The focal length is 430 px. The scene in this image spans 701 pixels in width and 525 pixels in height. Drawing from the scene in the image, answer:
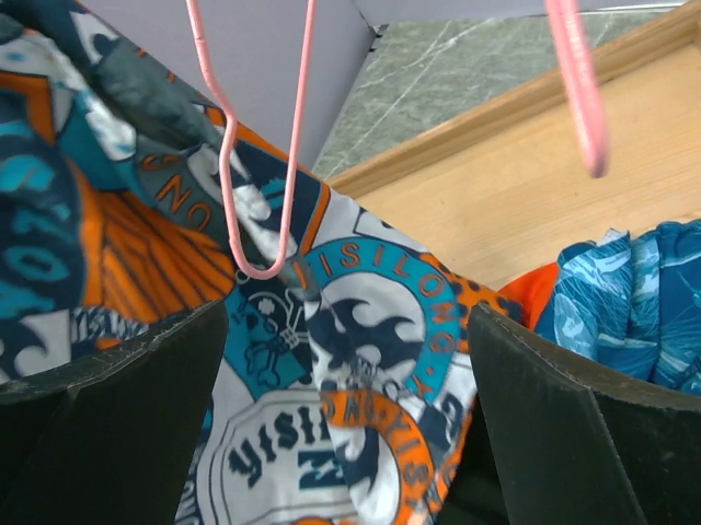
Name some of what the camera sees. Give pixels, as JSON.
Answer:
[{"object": "free pink hanger", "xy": [289, 195]}]

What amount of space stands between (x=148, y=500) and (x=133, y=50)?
0.698ft

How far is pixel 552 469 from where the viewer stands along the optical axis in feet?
0.27

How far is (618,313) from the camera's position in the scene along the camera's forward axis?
1.038ft

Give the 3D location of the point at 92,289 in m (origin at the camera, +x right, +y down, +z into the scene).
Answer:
(-0.144, 0.016, 0.230)

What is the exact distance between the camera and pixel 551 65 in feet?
1.81

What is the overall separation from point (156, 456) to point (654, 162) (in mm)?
520

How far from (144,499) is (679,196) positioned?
0.51m

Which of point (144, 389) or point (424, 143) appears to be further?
point (424, 143)

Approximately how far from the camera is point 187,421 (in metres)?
0.12

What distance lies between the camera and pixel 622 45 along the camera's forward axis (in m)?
0.46

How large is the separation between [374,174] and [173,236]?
363 mm

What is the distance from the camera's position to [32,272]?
0.21 m

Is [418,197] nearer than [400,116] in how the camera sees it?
Yes

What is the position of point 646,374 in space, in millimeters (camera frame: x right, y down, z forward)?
(217, 87, 322)

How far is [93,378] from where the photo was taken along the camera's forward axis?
0.265 feet

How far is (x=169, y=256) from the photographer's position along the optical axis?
10.21 inches

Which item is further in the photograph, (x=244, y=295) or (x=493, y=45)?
(x=493, y=45)
